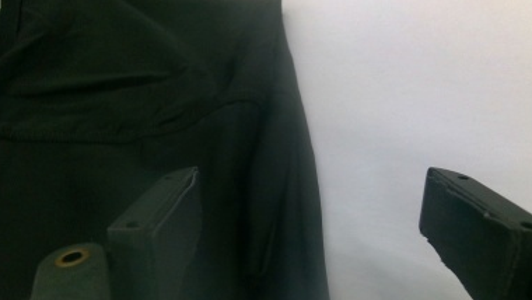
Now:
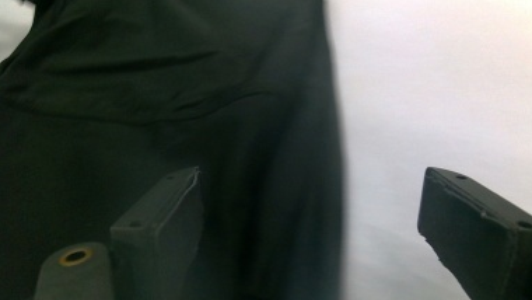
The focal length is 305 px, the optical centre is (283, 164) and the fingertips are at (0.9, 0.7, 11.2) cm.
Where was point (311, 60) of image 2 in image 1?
[278, 68]
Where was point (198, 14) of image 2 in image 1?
[162, 26]
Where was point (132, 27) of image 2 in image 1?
[96, 43]
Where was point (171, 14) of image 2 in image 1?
[137, 26]
